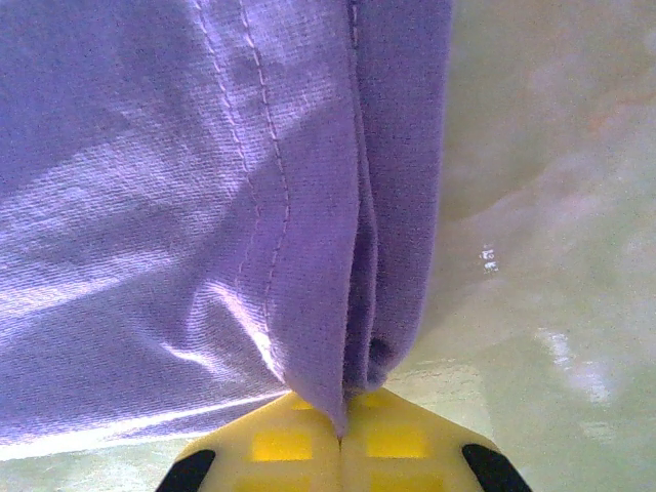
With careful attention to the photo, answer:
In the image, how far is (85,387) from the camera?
0.306 feet

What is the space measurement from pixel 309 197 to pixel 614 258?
61 mm

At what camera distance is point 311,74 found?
6.2 cm

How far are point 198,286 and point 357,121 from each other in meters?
0.045

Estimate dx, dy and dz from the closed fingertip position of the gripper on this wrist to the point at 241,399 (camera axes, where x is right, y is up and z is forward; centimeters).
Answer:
(-2.3, 0.0, 0.2)

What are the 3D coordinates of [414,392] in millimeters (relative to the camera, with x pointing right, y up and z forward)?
(20, -35, 95)

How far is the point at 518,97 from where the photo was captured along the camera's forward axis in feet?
0.213

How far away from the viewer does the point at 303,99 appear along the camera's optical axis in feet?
0.209

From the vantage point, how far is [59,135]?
0.067 meters

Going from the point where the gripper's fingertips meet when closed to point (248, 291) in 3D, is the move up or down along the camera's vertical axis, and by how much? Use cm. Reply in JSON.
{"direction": "up", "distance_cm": 2.8}

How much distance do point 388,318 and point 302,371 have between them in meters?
0.020

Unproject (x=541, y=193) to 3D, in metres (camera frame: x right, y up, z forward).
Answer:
(0.038, 0.010, 0.072)

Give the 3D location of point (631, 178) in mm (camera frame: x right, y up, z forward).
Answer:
(54, 12, 71)

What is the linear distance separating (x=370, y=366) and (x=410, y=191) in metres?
0.040

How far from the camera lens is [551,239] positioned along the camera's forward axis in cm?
7.6

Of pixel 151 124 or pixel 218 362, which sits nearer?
pixel 151 124

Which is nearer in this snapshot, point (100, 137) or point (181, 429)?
point (100, 137)

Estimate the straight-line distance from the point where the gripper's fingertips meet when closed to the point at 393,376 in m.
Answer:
0.014

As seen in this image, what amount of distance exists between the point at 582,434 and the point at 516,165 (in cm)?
7.6

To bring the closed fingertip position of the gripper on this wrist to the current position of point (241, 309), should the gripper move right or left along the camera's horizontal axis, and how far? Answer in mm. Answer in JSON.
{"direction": "left", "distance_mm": 20}

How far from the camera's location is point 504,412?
9.8 cm

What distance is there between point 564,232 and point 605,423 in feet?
0.191

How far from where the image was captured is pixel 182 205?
0.073 m

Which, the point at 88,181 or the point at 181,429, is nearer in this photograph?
the point at 88,181

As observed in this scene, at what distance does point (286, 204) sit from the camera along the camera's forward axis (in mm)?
72
